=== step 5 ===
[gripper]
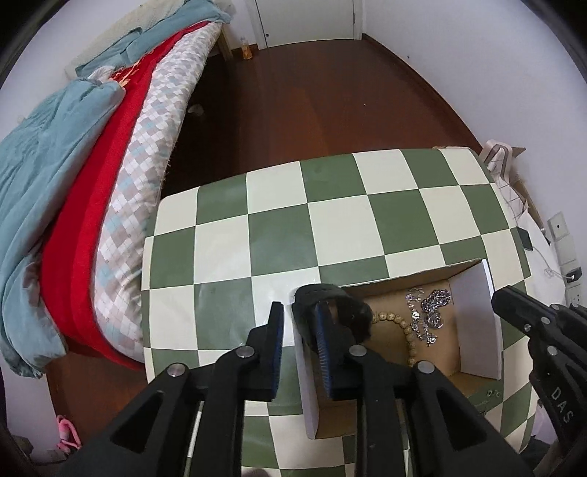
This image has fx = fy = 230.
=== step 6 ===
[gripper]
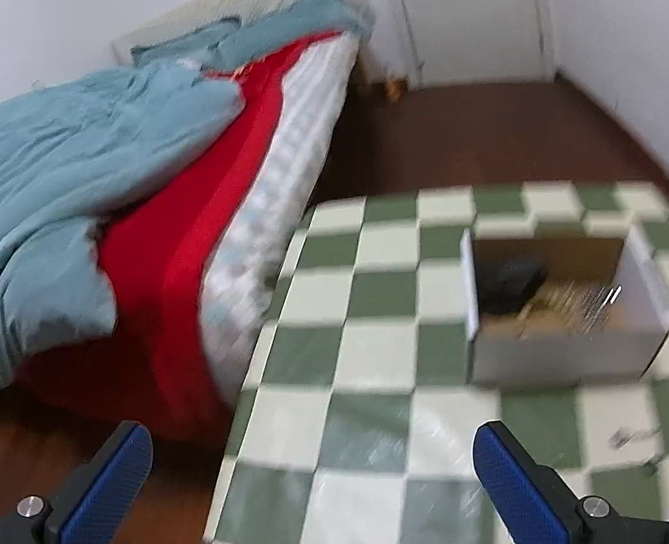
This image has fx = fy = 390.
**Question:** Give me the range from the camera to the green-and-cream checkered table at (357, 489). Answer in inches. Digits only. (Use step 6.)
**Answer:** 10.9

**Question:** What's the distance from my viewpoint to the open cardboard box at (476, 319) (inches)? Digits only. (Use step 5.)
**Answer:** 6.3

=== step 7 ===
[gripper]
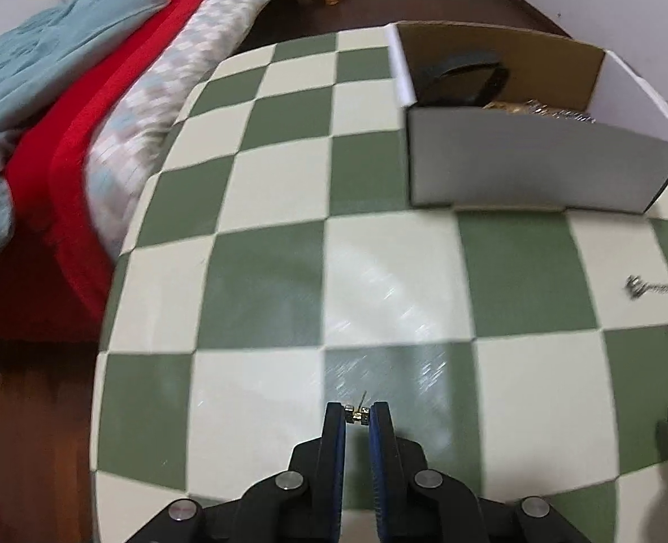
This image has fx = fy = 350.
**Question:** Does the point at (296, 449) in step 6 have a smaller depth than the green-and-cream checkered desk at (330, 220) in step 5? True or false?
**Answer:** false

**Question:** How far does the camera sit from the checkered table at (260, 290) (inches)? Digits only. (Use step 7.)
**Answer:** 7.6

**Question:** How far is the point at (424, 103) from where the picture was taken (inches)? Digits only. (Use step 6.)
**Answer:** 77.4

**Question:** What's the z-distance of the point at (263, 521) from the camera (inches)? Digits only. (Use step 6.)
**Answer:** 10.6

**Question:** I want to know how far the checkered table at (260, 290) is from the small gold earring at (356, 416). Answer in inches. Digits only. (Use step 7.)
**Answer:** 3.7

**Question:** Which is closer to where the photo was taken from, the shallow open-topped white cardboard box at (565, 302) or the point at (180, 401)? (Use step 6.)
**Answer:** shallow open-topped white cardboard box at (565, 302)

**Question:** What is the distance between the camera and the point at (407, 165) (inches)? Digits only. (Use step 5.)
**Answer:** 10.8

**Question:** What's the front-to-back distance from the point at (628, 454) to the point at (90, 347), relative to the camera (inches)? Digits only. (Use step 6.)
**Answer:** 11.6

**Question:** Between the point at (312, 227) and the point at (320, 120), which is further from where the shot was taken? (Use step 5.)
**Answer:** point at (320, 120)

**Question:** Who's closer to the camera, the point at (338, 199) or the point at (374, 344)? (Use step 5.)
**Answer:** point at (374, 344)

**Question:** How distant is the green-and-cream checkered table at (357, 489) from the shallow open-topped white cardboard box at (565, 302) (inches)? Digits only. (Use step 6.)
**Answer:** 10.7

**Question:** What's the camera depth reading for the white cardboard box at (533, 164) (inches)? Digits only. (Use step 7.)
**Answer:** 6.2

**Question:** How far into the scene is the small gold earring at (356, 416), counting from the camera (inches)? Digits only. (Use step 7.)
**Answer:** 5.1

